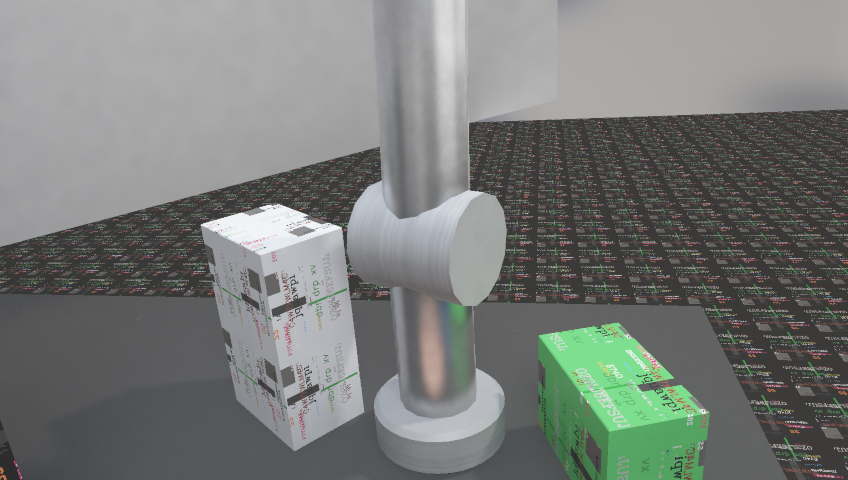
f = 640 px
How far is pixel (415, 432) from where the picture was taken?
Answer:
44.0 cm
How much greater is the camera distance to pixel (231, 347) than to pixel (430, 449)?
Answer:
8.3 cm
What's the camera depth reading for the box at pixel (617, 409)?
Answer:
37.7 cm
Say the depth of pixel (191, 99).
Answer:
337.8 cm
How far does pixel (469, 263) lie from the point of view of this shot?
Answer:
40.3 cm
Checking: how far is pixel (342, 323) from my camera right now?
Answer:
48.4 cm
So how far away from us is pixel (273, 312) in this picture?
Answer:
44.1 cm
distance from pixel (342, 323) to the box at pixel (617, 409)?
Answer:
21.0 cm
